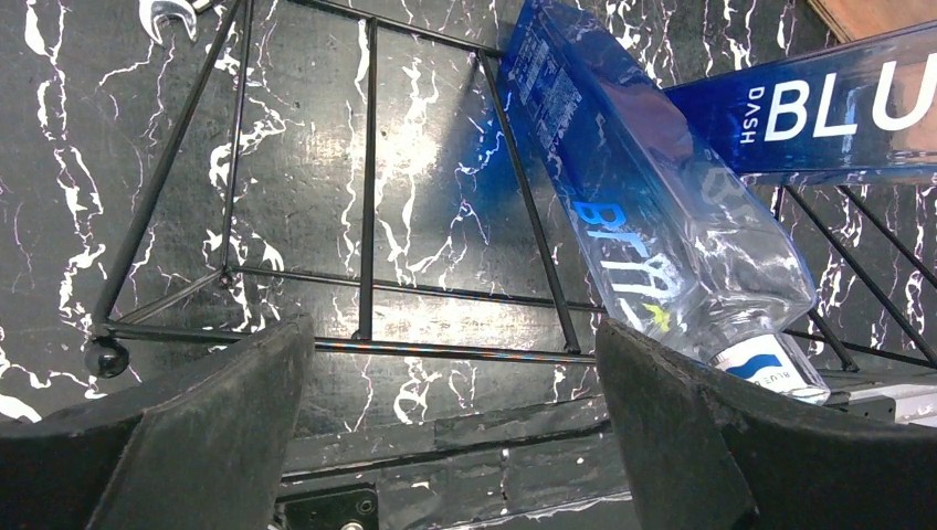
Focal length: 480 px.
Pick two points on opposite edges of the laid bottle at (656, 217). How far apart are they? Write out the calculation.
True span ≈ 8.3 cm
Endpoints: (592, 275), (720, 161)
Span in the image = √((720 − 592)² + (275 − 161)²) = 171 px
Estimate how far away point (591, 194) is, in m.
0.24
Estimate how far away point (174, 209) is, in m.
0.32
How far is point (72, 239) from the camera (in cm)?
30.5
